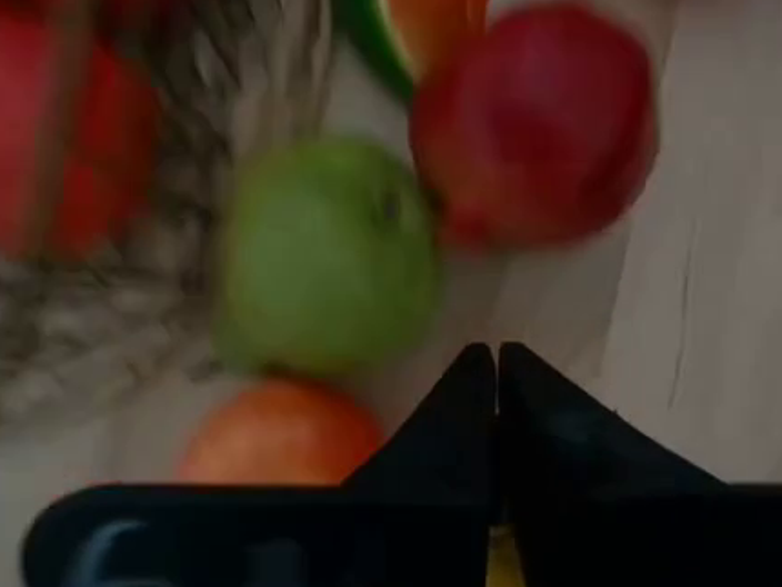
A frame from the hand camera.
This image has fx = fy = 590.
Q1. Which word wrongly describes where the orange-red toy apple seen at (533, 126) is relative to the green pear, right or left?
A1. Left

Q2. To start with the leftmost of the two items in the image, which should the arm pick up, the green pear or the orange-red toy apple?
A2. The green pear

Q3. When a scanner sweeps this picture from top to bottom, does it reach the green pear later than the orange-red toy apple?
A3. Yes

